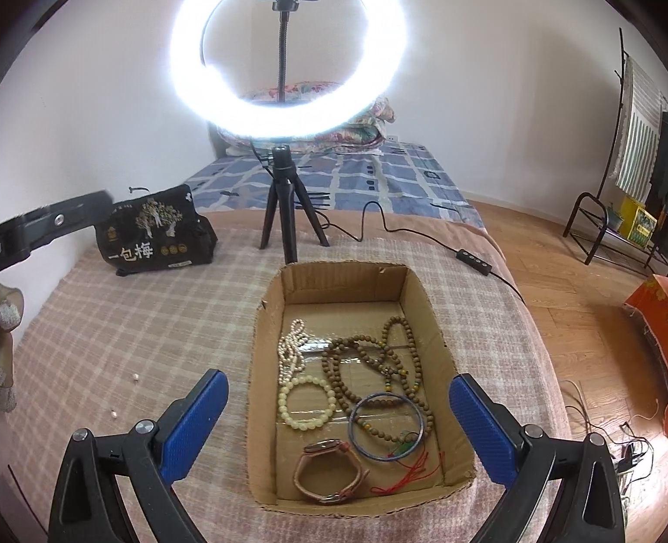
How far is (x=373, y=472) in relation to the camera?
18.4 cm

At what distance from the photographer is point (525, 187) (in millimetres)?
1417

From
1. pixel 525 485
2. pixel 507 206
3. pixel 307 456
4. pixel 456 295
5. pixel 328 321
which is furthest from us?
pixel 507 206

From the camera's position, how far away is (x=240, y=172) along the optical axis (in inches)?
34.16

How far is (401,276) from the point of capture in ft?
1.07

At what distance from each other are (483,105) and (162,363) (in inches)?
71.38

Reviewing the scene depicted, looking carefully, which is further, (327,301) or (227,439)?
(327,301)

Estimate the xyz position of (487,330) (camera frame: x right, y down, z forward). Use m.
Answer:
(0.209, 0.077, 0.313)

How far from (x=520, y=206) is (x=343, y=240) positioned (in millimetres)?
1702

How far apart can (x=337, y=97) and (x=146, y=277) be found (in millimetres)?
425

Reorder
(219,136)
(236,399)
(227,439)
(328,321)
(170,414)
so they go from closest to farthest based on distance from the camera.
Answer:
(170,414)
(227,439)
(236,399)
(328,321)
(219,136)

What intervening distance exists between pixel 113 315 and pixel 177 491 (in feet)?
1.00

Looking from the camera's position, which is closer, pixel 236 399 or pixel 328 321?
pixel 236 399

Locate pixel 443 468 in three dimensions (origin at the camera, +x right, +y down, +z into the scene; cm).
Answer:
(10.1, 17.7, 18.0)

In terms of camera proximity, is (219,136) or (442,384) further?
(219,136)

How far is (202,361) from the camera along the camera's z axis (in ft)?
0.91

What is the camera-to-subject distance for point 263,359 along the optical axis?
0.24 meters

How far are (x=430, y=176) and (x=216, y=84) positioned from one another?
836 millimetres

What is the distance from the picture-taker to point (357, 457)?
182mm

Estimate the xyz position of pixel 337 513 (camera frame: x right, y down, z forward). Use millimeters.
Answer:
(2, 154, 118)

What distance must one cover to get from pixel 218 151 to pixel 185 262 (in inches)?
37.11

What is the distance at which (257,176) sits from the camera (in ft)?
2.67

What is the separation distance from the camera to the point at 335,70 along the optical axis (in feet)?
3.83
